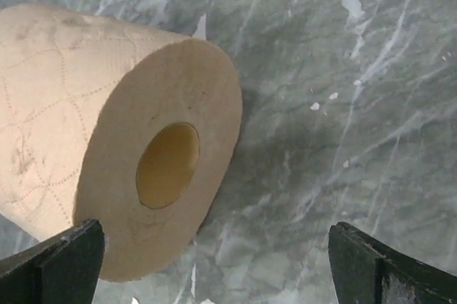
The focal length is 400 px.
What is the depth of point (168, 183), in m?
0.18
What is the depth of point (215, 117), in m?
0.19
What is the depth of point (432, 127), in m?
0.18
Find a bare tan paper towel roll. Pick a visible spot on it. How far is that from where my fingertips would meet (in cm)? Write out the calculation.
Where the fingertips would meet: pixel (222, 227), depth ≈ 14.9 cm
Bare tan paper towel roll: pixel (77, 117), depth ≈ 13.9 cm
Forward = object depth - fingertip depth = 13.9 - 14.9 = -1.0 cm
Right of the fingertips ≈ -5.1 cm
Down from the fingertips ≈ -4.0 cm
Total distance = √(forward² + right² + down²) = √((-1.0)² + (-5.1)² + (-4.0)²) = 6.6 cm
